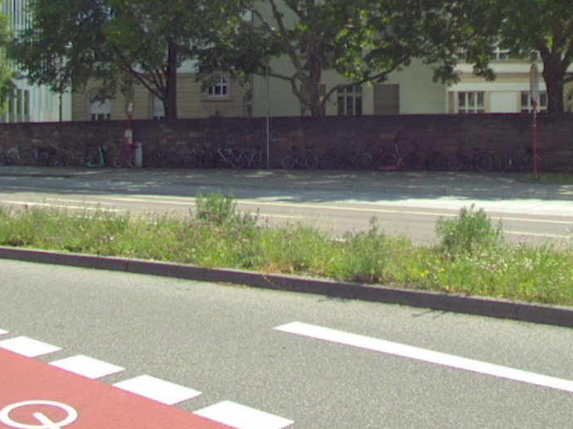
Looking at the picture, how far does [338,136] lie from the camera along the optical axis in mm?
33662

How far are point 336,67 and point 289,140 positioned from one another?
5861 millimetres

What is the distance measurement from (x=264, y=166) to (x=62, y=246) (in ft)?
86.2

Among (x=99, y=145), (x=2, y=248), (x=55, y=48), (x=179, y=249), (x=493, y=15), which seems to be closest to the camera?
(x=179, y=249)

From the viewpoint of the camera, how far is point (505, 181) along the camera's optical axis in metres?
26.3

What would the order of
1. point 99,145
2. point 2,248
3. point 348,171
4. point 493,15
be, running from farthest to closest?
point 99,145 > point 348,171 > point 493,15 > point 2,248

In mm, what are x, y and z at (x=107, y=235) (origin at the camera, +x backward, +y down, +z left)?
(-10046, 232, 2159)

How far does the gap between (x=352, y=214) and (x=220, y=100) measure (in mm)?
42531

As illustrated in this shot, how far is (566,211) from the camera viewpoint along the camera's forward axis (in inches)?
719

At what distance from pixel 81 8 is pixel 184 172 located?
811cm

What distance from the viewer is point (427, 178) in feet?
94.4

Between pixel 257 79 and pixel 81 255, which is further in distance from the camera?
pixel 257 79

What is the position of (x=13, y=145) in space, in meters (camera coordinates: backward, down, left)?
(-43.67, -3.64, 14.49)

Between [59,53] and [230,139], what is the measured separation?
8.84m

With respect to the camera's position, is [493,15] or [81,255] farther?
[493,15]

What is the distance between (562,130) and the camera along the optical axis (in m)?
29.9

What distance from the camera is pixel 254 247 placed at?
8511 mm

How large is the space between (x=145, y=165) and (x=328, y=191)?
48.3 ft

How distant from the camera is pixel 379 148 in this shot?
32935 millimetres

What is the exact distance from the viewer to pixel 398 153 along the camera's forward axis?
3159 cm

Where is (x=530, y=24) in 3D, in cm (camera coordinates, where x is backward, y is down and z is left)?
(-2467, -567, -750)

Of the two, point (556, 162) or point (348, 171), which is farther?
point (348, 171)

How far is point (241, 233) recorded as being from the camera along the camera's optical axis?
9.35 metres
